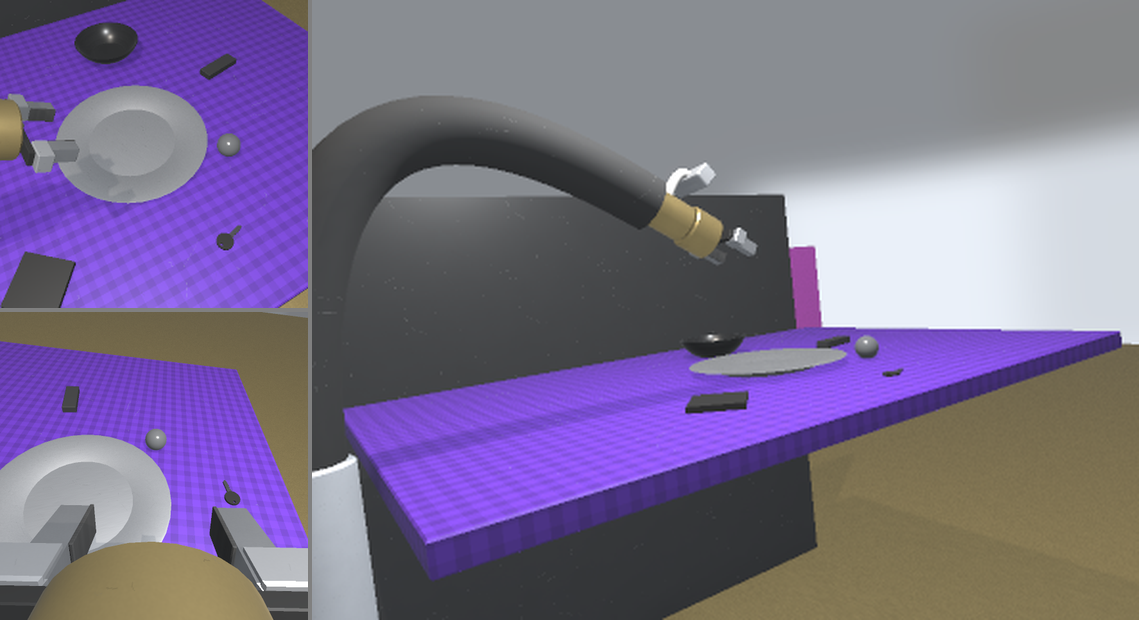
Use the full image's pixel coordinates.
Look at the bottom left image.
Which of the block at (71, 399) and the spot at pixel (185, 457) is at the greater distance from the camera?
block at (71, 399)
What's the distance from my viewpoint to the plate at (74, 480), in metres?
0.345
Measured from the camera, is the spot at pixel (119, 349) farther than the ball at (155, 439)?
yes
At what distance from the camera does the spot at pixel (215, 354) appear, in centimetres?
241.6
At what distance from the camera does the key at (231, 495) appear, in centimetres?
35.6
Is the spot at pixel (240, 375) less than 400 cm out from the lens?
yes
